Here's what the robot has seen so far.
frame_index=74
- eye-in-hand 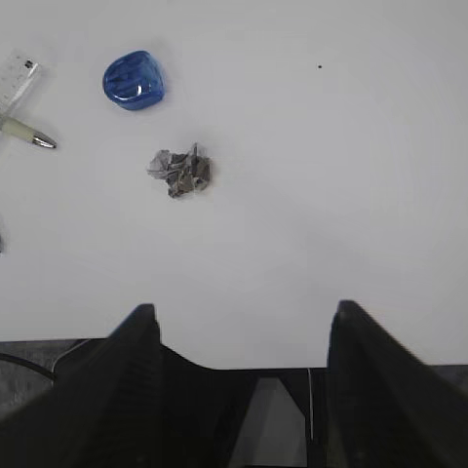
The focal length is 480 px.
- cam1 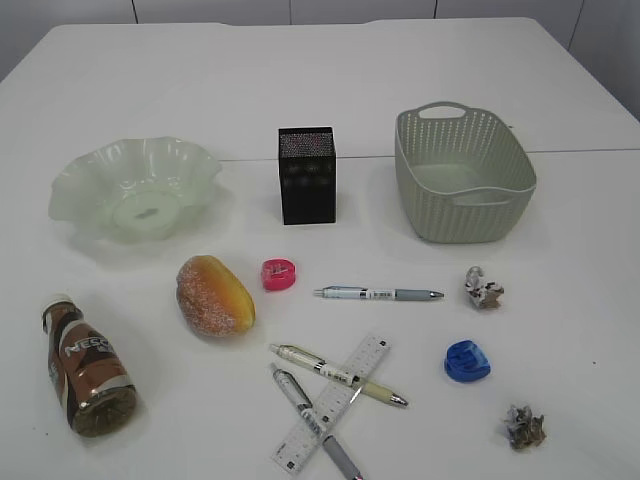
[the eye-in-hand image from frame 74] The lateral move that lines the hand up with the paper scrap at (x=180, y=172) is 3.9 cm to the left.
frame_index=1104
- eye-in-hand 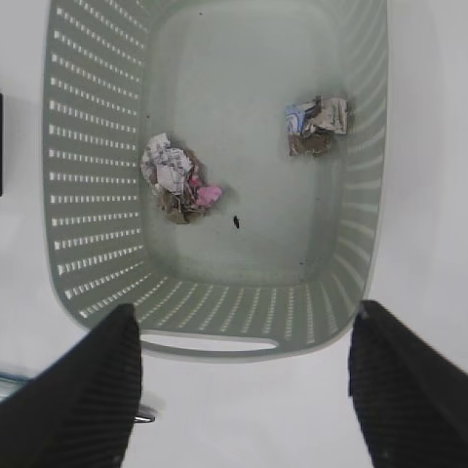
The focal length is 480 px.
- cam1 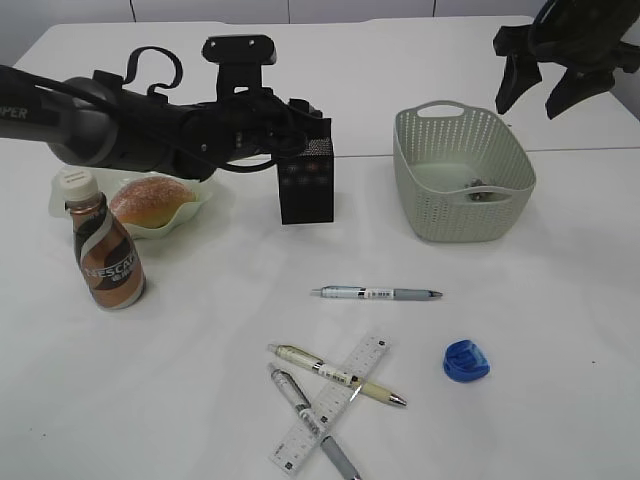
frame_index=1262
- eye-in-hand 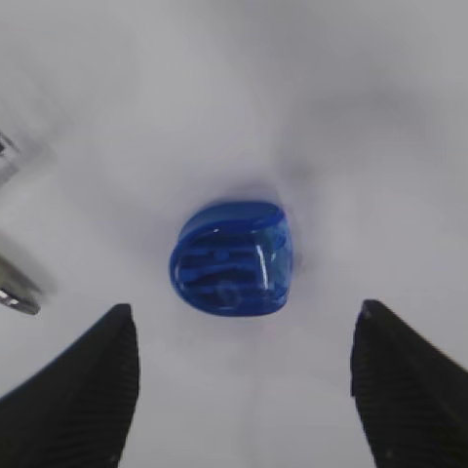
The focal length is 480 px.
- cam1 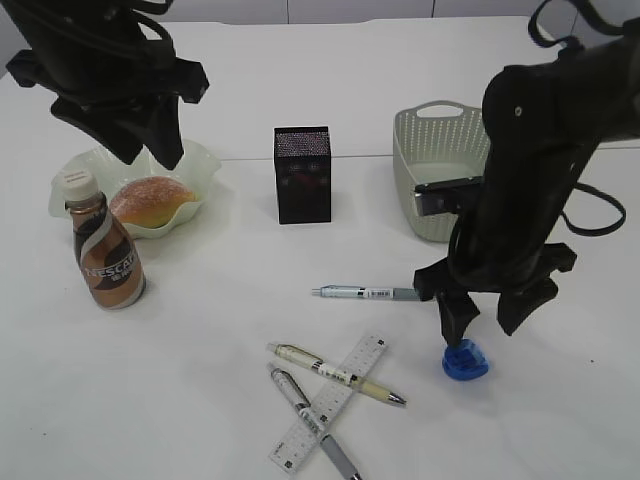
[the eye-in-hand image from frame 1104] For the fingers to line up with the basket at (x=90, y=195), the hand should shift 8.1 cm to the left.
